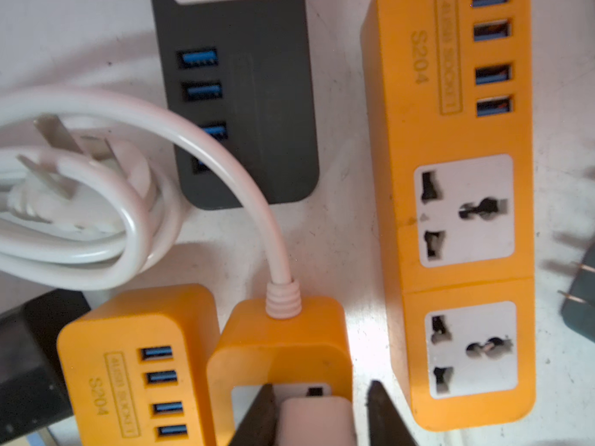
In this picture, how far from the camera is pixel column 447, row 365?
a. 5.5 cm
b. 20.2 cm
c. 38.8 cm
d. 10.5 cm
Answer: d.
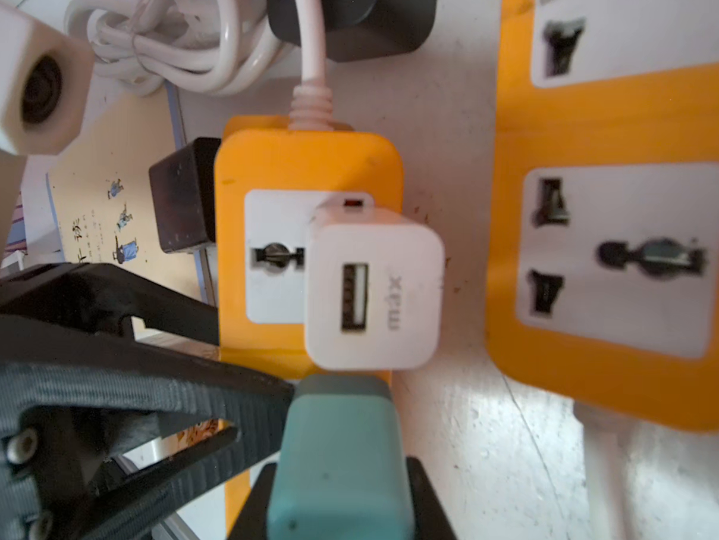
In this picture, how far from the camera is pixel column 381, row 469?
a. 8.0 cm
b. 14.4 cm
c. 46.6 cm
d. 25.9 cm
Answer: a.
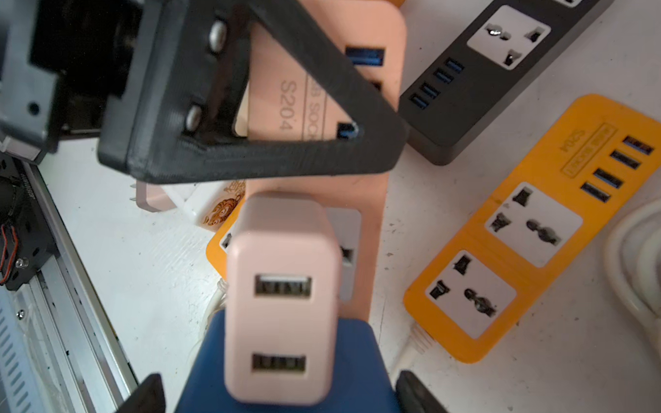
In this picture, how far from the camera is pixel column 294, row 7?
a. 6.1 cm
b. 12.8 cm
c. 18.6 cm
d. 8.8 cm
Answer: d.
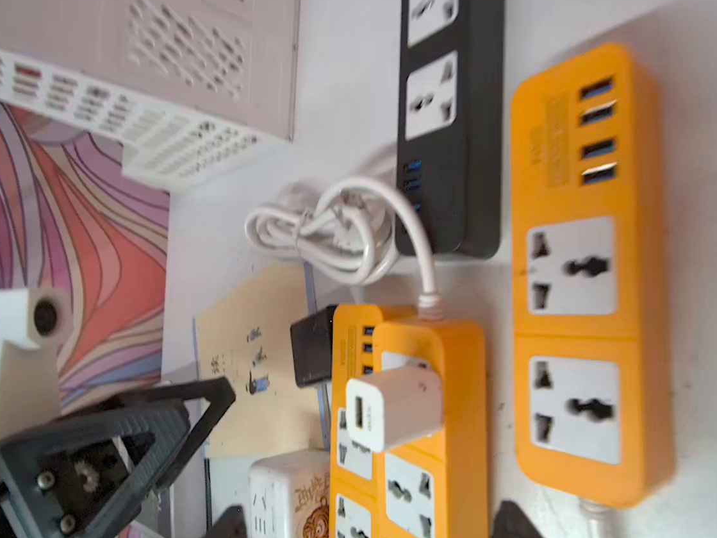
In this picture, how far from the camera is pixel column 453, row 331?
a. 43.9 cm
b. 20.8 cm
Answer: b.
